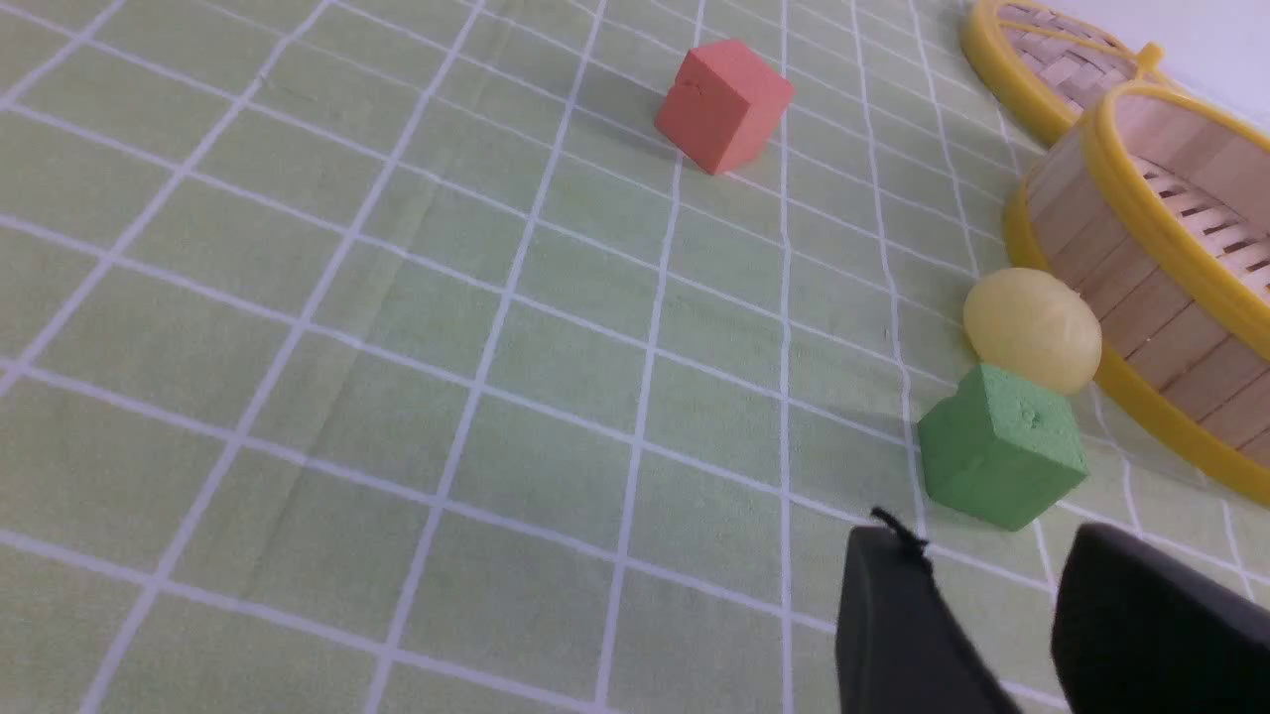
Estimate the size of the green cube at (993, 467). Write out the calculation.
True size ~ 4.7 cm
Endpoints: (972, 516), (1032, 383)
Size in the image = sqrt((1032 - 972)**2 + (516 - 383)**2) = 146 px
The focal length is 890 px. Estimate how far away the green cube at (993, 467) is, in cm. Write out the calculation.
Distance from the camera = focal length * true size / size in the image = 890 * 4.7 / 146 = 28.7 cm
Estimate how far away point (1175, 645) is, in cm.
9.2
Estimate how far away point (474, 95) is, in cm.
32.5
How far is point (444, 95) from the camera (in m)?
0.318
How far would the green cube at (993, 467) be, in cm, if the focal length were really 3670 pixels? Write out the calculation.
Distance from the camera = focal length * true size / size in the image = 3670 * 4.7 / 146 = 118.1 cm
